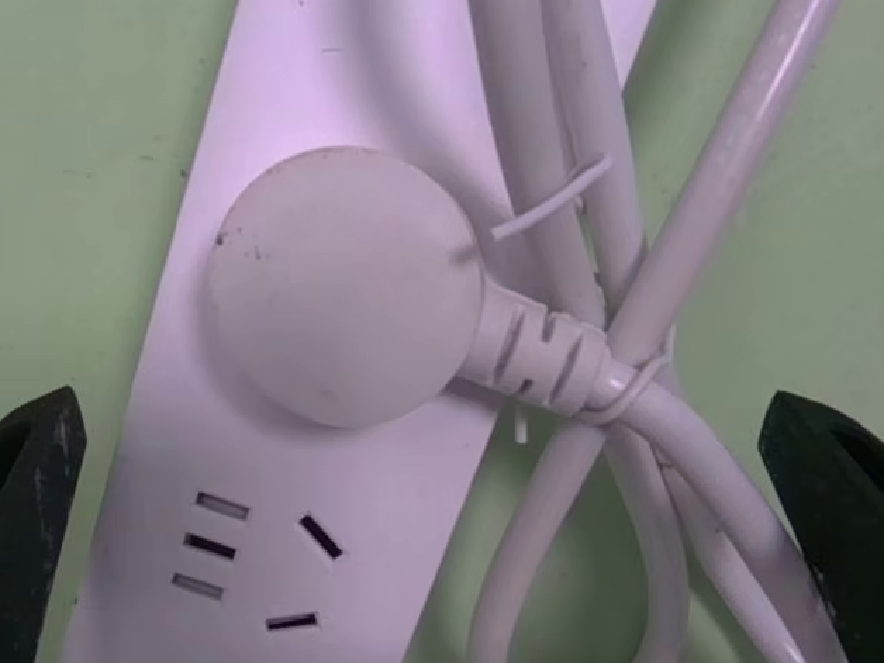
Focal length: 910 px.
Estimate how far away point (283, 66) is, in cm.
11.6
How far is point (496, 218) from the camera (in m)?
0.116
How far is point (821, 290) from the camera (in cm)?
14.3
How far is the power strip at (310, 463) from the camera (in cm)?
12.9
